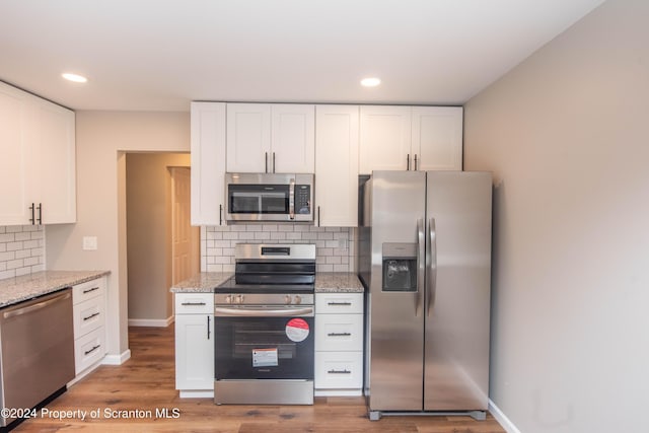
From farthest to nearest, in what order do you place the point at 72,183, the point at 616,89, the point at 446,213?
the point at 72,183 → the point at 446,213 → the point at 616,89

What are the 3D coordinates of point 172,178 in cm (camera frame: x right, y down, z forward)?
(-192, -47, 417)

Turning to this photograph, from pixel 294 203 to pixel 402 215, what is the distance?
92 centimetres

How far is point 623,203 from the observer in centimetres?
138

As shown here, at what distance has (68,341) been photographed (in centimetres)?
263

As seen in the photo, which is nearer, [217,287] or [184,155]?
[217,287]

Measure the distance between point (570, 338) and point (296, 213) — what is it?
1.95m

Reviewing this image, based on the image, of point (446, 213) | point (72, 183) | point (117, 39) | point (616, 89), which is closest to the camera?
point (616, 89)

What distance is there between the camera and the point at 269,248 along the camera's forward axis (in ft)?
9.84

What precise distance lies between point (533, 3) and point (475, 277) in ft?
5.28

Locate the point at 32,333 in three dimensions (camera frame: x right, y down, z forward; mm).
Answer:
(-2018, 807, 2285)

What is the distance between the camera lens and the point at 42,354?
237 cm

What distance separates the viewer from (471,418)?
7.82ft

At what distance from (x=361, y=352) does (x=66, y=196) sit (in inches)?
116

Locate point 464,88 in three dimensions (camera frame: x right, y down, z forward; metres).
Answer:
(1.07, -0.97, 2.51)

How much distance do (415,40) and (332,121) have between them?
1151 millimetres

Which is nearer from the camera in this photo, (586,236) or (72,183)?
(586,236)

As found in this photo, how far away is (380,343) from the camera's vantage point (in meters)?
2.36

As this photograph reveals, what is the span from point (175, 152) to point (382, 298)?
2.32m

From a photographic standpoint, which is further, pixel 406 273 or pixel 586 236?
pixel 406 273

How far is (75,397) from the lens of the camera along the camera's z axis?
8.55 ft

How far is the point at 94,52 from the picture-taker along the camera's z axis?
1951 millimetres

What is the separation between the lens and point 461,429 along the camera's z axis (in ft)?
7.45
